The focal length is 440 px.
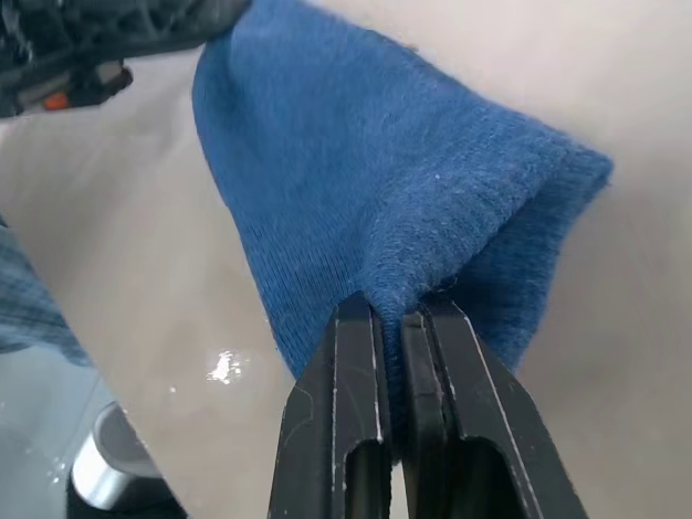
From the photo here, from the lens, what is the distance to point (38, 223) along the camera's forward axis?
0.252 meters

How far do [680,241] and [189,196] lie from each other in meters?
0.177

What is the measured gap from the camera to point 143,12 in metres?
0.161

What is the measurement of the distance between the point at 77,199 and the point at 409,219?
222 mm

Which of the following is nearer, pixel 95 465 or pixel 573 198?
pixel 573 198

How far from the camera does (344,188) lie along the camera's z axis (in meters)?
0.127

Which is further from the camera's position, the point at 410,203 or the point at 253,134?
the point at 253,134

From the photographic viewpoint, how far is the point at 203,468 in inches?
5.76

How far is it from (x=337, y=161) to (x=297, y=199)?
17 millimetres

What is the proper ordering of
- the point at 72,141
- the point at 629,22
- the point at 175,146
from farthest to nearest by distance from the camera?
the point at 72,141 → the point at 175,146 → the point at 629,22

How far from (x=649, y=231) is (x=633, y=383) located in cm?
3.6

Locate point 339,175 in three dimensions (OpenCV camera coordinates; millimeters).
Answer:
(-2, -25, 131)

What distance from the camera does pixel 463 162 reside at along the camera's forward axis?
0.100 meters

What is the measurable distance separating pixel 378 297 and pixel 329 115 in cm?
8.3

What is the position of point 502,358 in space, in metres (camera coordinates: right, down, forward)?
(0.033, 0.021, 0.093)

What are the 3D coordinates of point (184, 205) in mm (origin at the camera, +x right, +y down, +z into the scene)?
(-73, -24, 194)

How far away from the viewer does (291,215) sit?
0.134m

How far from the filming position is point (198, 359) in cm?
16.3

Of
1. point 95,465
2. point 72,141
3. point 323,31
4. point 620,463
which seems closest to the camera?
point 620,463

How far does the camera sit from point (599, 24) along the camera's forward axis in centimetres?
12.8

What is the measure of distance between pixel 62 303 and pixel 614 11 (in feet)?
0.842

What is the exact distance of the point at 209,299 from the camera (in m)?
0.169

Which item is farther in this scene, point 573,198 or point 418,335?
point 573,198
